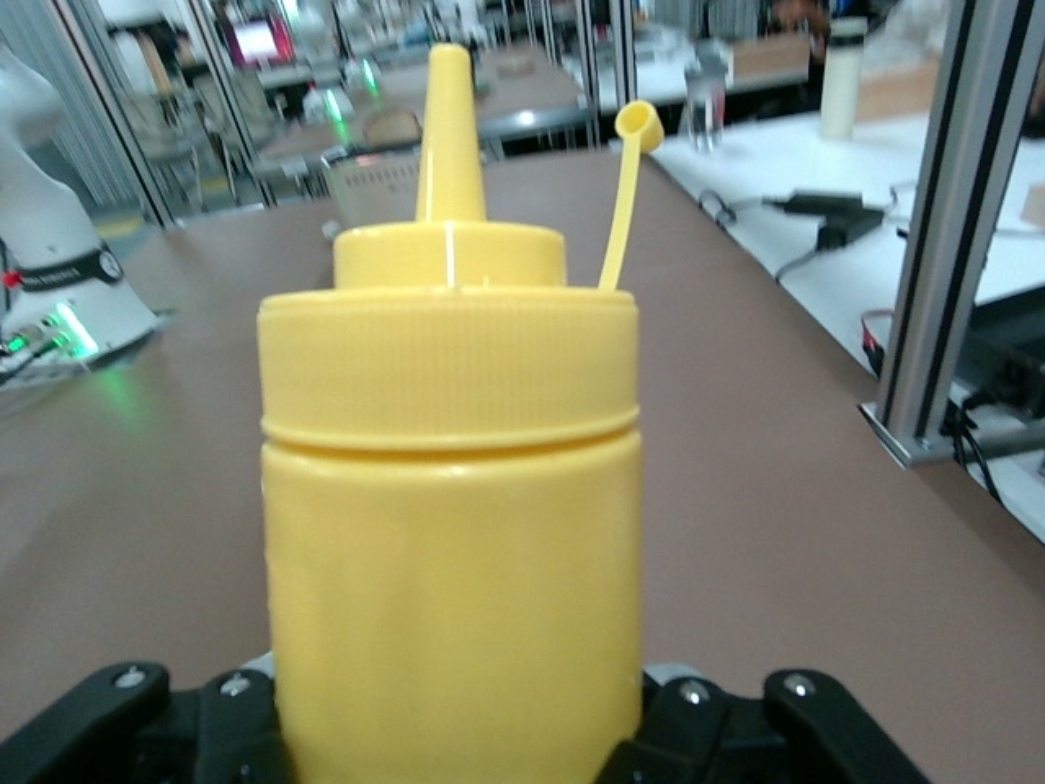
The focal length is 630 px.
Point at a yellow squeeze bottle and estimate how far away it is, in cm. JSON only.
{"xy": [451, 456], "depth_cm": 6.8}
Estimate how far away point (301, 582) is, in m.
0.07
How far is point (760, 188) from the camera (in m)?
1.16
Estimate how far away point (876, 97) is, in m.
1.40
